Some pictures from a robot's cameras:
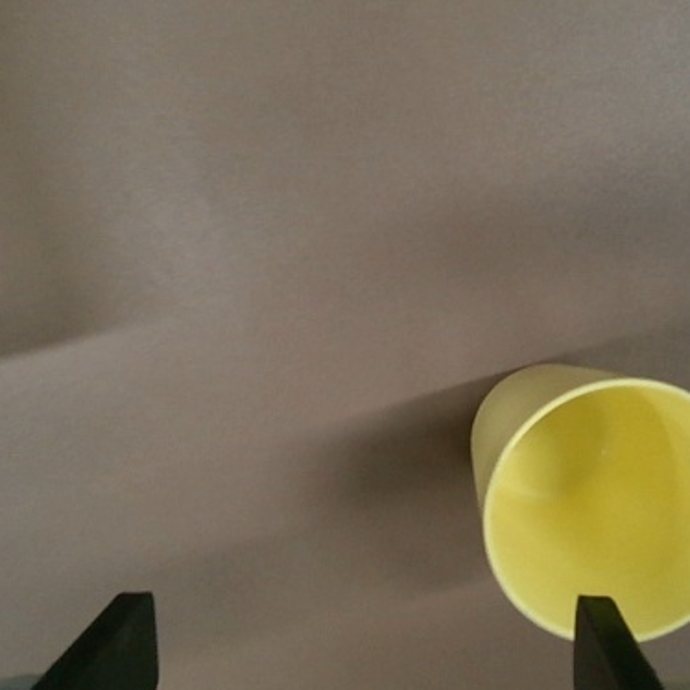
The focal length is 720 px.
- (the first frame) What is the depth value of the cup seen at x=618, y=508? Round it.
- around 0.25 meters
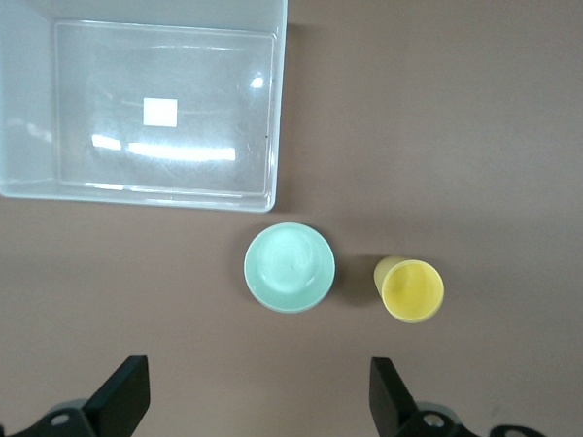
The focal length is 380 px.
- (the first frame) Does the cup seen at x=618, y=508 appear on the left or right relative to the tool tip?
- right
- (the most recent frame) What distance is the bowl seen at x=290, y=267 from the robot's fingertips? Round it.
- around 0.38 meters
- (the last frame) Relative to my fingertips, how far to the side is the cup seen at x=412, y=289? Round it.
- right: 0.19 meters
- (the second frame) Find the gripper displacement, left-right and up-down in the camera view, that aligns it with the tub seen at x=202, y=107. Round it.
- left: 0.10 meters / up: 0.21 meters
